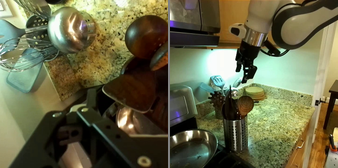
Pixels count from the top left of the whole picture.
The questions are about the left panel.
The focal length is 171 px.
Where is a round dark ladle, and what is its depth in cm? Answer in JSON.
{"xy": [148, 36], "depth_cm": 26.9}
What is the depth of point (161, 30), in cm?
26.6
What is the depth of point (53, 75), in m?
0.594
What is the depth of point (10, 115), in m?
0.466
